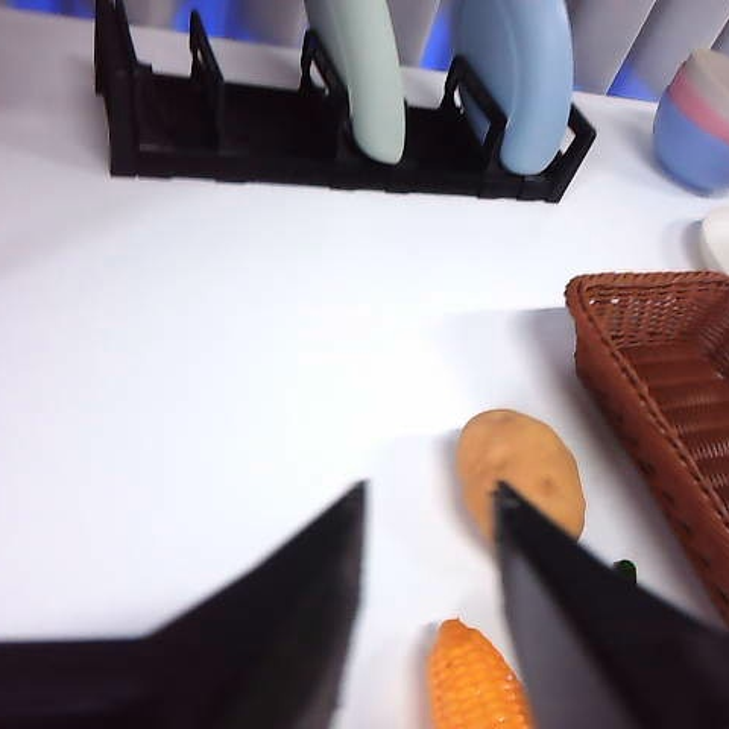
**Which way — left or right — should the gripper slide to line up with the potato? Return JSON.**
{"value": "right"}

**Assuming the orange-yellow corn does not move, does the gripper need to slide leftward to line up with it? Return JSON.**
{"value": false}

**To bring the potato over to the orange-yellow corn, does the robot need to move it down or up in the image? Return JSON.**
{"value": "down"}

